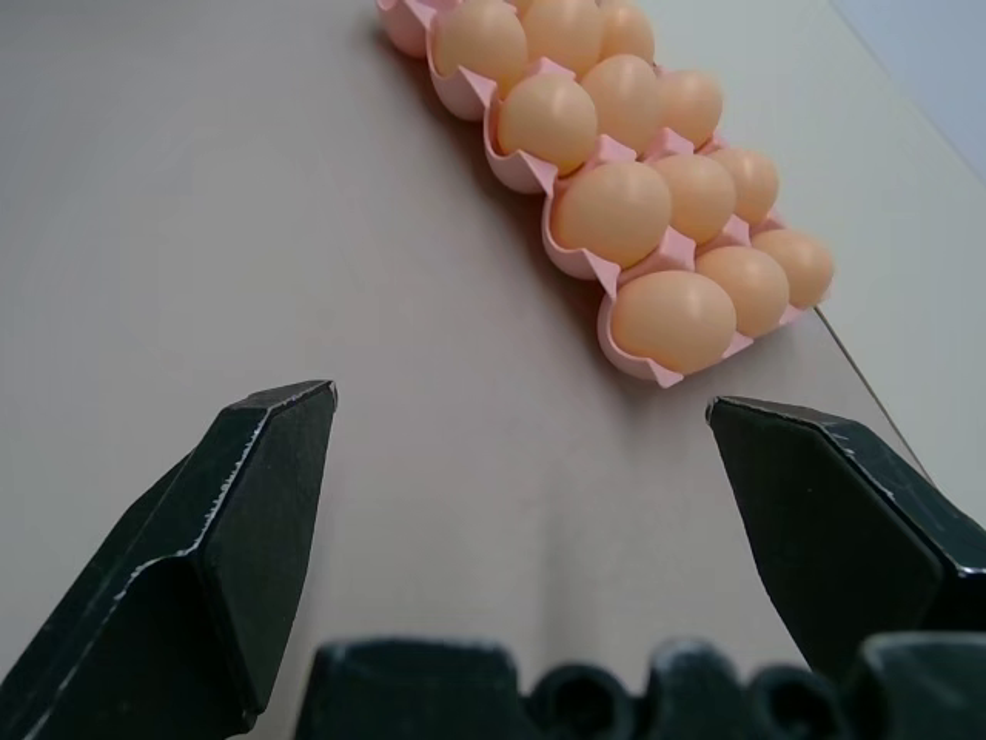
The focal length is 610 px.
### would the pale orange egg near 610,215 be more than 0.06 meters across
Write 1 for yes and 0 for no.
0

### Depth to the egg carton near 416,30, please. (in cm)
26.1

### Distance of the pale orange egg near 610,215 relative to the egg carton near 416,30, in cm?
12.4

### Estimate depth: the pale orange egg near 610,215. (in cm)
22.3

